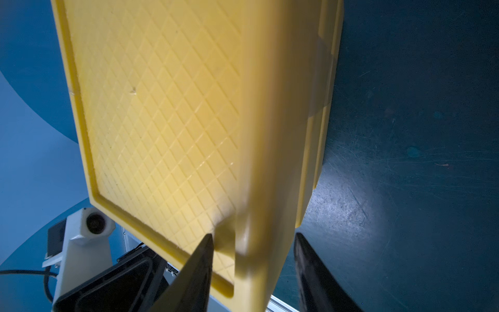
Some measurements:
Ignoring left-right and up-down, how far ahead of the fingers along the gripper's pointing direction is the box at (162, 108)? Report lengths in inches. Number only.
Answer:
1.1
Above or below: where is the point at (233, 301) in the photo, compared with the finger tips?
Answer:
below
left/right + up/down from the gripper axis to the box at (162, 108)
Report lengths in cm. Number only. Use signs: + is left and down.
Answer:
(4.6, -6.5)
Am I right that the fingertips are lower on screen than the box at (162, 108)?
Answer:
yes
